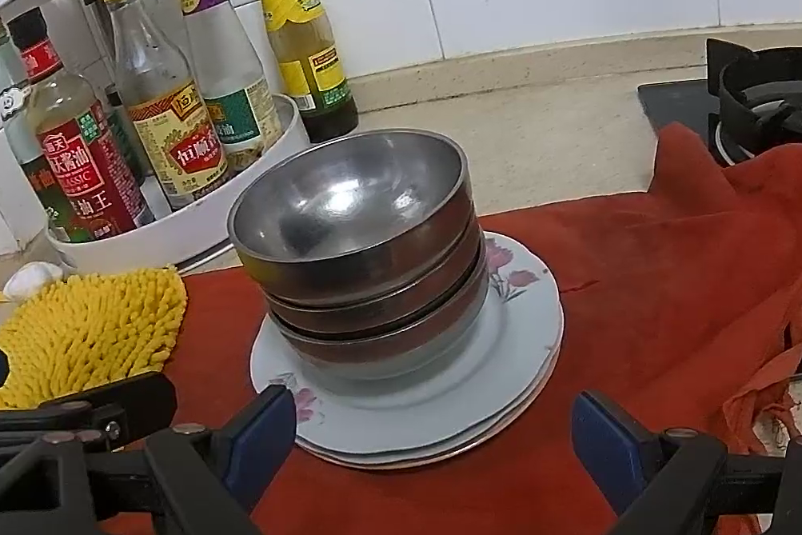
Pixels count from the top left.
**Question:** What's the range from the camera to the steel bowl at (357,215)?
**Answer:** I'd say 31 centimetres.

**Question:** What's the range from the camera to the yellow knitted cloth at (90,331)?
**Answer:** I'd say 43 centimetres.

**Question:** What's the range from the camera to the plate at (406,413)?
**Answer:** I'd say 29 centimetres.

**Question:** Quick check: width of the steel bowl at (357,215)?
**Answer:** About 10 centimetres across.

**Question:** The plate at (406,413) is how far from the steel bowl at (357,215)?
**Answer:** It comes to 11 centimetres.

